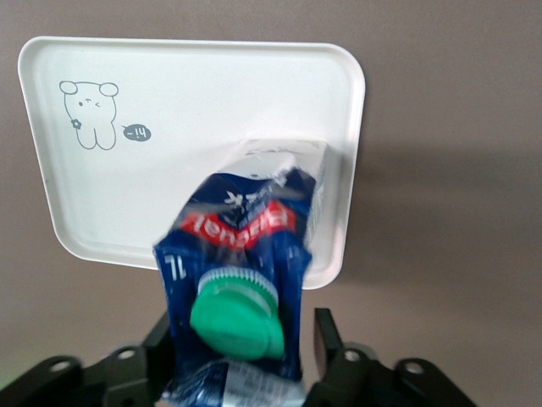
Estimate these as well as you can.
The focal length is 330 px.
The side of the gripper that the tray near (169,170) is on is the left.
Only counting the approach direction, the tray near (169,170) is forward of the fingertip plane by 0.164 metres.
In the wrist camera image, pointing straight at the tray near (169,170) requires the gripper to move up.
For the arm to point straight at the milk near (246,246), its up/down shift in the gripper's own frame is 0.051 metres up.
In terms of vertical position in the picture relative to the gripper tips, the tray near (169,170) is further up.
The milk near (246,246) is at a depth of 0.114 metres.
